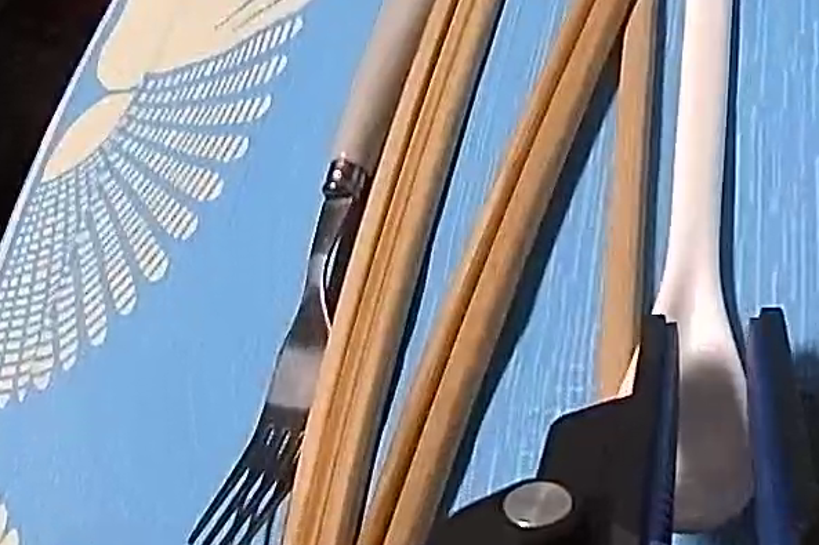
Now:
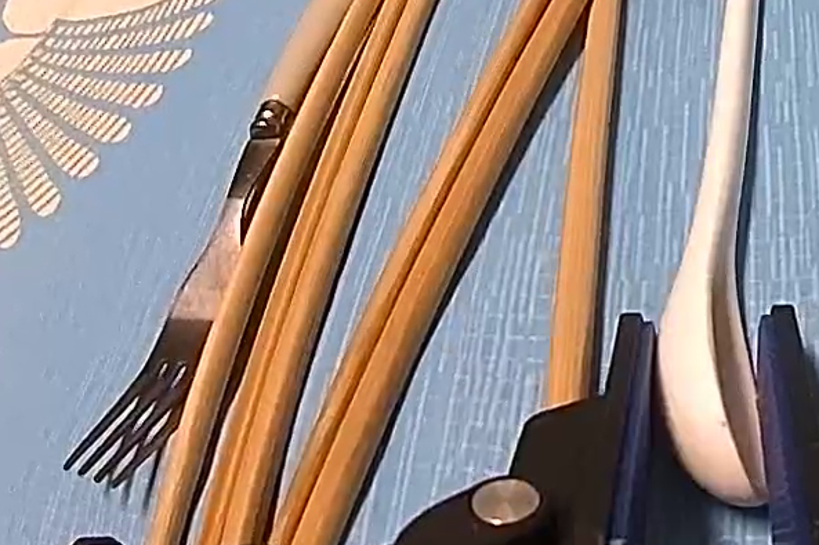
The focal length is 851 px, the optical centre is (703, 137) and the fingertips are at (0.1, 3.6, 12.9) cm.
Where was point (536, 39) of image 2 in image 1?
[569, 74]
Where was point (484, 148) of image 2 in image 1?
[524, 194]
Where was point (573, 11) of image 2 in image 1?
[606, 41]
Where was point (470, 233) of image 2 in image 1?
[516, 287]
